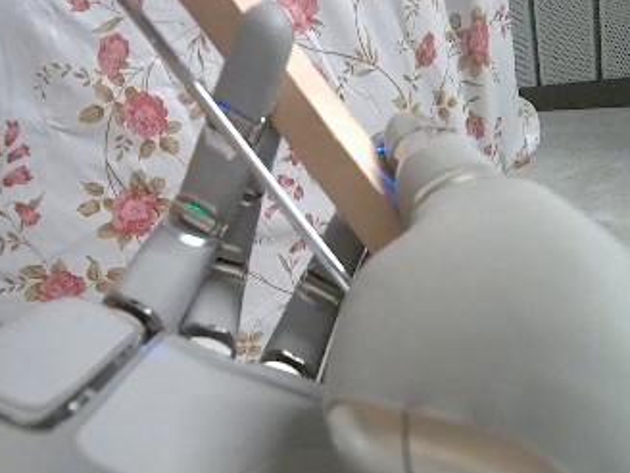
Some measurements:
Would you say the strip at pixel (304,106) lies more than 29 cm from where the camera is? no
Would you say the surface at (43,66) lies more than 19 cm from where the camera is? yes
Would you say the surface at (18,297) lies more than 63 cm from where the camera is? no
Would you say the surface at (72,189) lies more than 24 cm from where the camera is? yes
